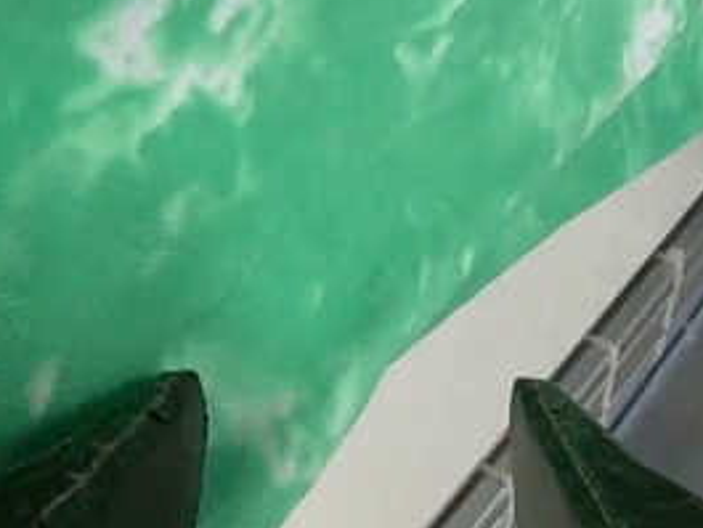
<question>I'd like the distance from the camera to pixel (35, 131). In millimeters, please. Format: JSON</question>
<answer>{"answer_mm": 118}</answer>
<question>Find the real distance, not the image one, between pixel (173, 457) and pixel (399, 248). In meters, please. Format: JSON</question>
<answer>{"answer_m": 0.081}</answer>
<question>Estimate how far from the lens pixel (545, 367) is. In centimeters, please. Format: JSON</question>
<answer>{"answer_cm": 37.5}</answer>
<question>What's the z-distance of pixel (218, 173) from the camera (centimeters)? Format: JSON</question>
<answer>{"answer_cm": 15.0}</answer>
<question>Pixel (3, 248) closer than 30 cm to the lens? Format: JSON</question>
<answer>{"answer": true}</answer>
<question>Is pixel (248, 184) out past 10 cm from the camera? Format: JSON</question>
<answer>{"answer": true}</answer>
